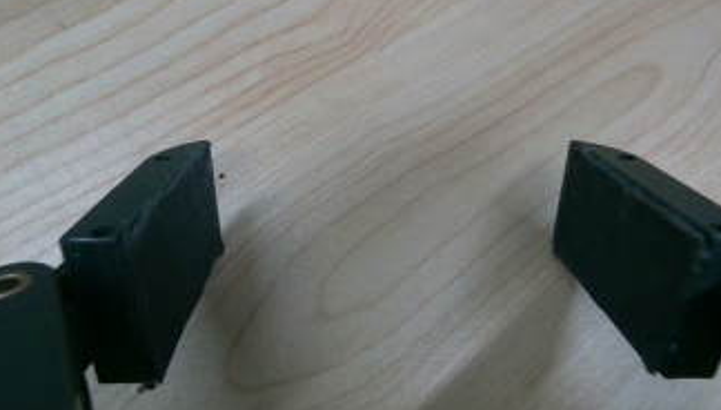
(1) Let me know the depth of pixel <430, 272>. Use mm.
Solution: 102 mm
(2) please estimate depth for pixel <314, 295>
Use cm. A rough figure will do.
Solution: 10 cm
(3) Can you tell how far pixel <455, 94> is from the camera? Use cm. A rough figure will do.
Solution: 12 cm
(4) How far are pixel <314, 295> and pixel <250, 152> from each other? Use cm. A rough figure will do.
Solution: 4 cm
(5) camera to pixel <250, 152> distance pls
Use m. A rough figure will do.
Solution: 0.11 m
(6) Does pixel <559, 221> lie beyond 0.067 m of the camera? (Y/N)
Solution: Y
